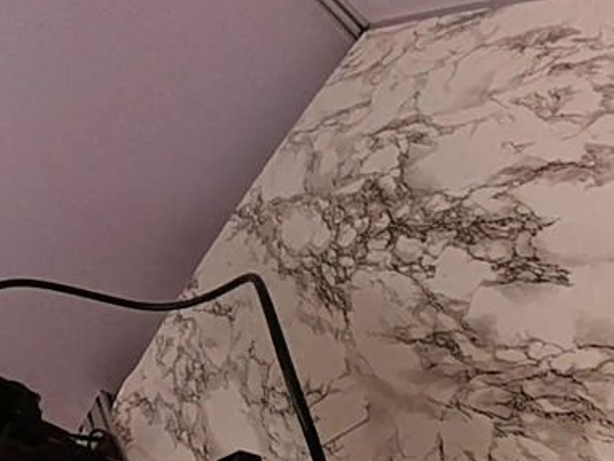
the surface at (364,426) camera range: 15 inches
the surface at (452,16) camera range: 26 inches
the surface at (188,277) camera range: 33 inches
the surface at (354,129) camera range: 26 inches
